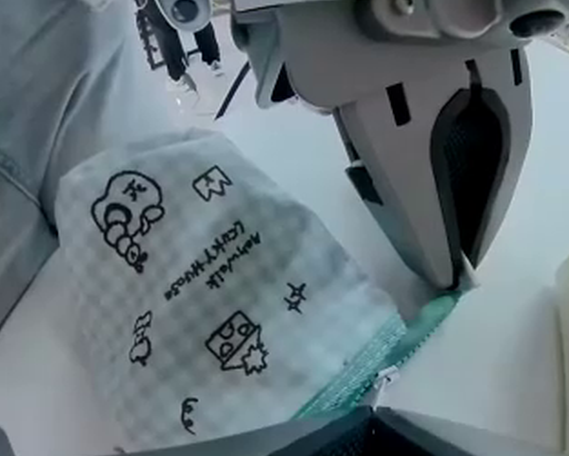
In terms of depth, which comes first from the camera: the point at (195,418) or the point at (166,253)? the point at (195,418)
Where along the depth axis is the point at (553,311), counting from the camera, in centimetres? 10.1 cm
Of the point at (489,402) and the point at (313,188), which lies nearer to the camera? the point at (489,402)
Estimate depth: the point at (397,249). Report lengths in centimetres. 11.8 cm
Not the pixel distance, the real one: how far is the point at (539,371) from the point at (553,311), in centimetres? 4.0 cm
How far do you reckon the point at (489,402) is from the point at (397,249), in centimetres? 8.9 cm
